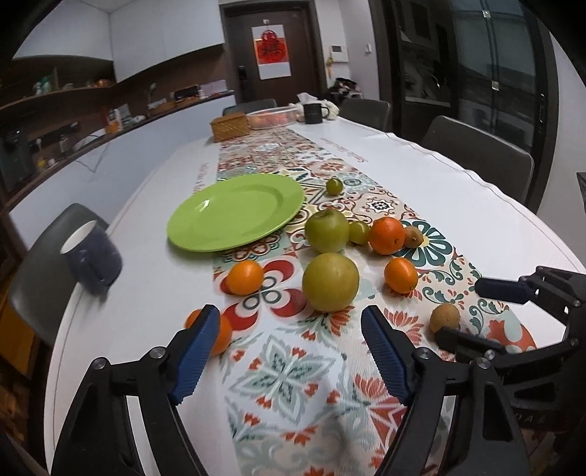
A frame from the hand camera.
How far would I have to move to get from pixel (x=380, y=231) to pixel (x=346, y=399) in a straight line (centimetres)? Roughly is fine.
16cm
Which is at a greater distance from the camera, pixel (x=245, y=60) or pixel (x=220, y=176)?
pixel (x=245, y=60)
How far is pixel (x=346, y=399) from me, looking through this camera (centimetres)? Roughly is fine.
13cm
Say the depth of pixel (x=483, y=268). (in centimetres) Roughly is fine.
20cm
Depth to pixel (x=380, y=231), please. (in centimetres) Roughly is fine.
22cm
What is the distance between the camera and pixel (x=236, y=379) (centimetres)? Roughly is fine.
16cm
